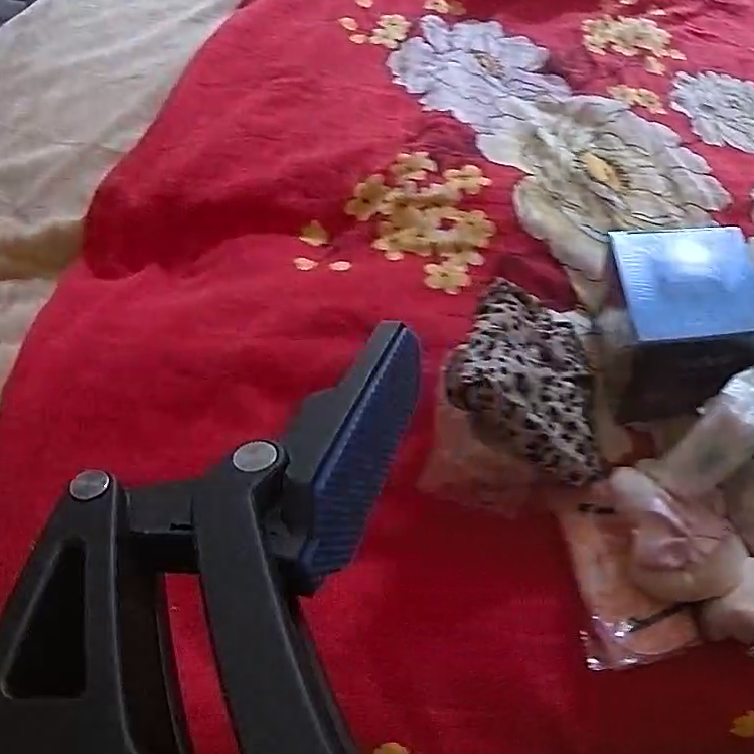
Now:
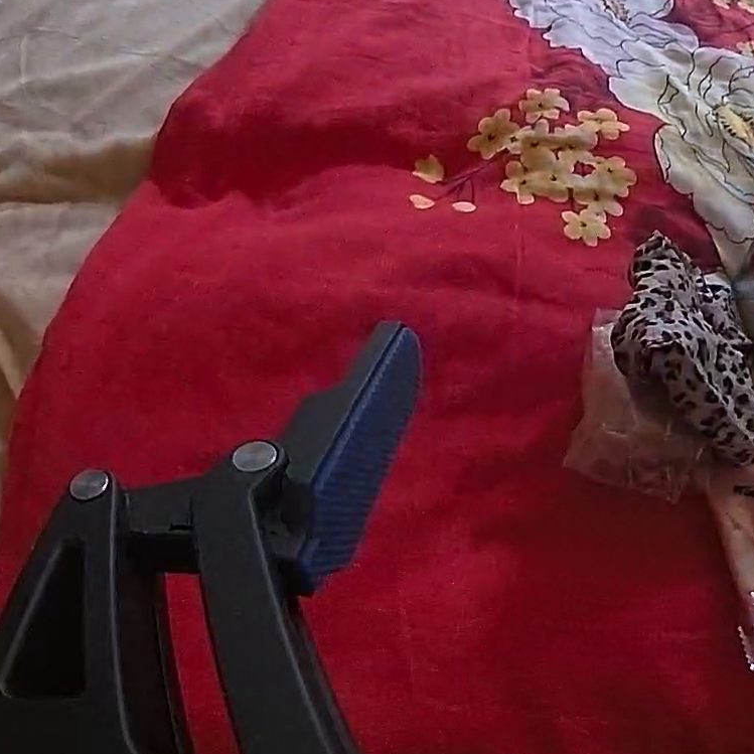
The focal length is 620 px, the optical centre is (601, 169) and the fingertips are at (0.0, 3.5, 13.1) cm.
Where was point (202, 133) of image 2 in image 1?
[121, 214]
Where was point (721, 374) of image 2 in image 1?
[546, 404]
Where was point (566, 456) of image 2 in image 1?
[419, 480]
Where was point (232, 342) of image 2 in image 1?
[147, 393]
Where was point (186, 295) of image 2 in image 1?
[110, 355]
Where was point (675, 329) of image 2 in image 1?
[491, 366]
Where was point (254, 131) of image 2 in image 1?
[163, 209]
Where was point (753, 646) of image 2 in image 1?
[595, 649]
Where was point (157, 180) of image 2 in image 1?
[86, 257]
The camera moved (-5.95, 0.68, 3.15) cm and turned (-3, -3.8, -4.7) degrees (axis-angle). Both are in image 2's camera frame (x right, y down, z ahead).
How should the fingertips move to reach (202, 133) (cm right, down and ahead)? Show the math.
Match in image 1: (121, 214)
Lens distortion: too large to triangulate
Depth by eye ≈ 26.9 cm
Right of the camera ≈ -20.4 cm
Down from the camera ≈ -1.8 cm
Offset = (right, down, depth) - fingertips = (-20.4, -1.8, 26.9) - (0.0, 3.5, 13.1) = (-20.4, -5.3, 13.8) cm
Would closing now pinch that exact spot? no
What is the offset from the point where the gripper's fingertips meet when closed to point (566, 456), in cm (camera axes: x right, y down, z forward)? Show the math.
Match in image 1: (419, 480)
Lens distortion: too large to triangulate
Depth by eye ≈ 21.6 cm
Right of the camera ≈ -1.3 cm
Down from the camera ≈ 10.9 cm
Offset = (right, down, depth) - fingertips = (-1.3, 10.9, 21.6) - (0.0, 3.5, 13.1) = (-1.3, 7.4, 8.5) cm
Would closing now pinch that exact spot? no
